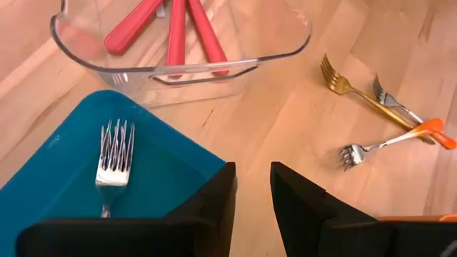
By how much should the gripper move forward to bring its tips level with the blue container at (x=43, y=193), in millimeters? 50 mm
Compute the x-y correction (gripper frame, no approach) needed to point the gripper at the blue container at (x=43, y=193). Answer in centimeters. left by 15.3 cm; down by 4.9 cm
